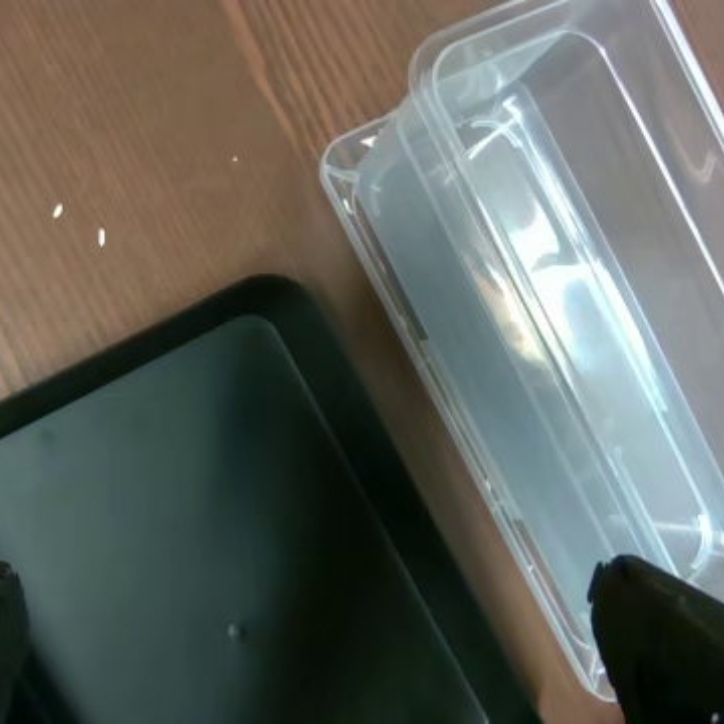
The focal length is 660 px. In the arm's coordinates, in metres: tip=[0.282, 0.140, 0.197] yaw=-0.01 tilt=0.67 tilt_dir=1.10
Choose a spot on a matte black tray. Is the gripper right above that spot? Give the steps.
Matte black tray: pixel (182, 483)
Spot straight below the gripper: (148, 497)
Error right in the image ≈ 0.014 m
Error up in the image ≈ 0.006 m
Image right, in the arm's axes = (cos(yaw), sin(yaw)) = (cos(-0.01), sin(-0.01)) = (1.000, -0.010)
Image up, in the arm's axes = (-sin(yaw), cos(yaw)) = (0.010, 1.000)
Move = error right · image right + error up · image up = 0.014 · (1.000, -0.010) + 0.006 · (0.010, 1.000) = (0.014, 0.006) m
New position = tip + move = (0.282, 0.140) + (0.014, 0.006) = (0.296, 0.146) m
Length of the move = √(0.014² + 0.006²) = 0.015 m
Lined up (within 0.02 m)? 0.015 < 0.02, so yes
